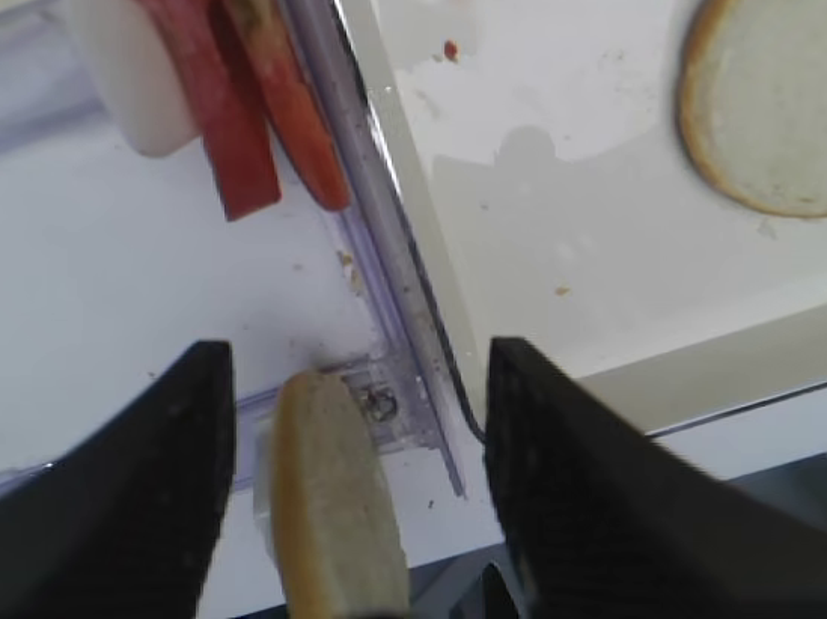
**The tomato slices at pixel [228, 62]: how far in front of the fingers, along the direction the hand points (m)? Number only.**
0.043

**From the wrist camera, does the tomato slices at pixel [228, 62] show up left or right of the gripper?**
left

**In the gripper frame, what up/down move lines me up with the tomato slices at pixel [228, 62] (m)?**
up by 0.047

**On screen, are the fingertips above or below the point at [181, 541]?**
above

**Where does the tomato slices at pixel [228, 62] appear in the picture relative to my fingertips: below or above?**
above

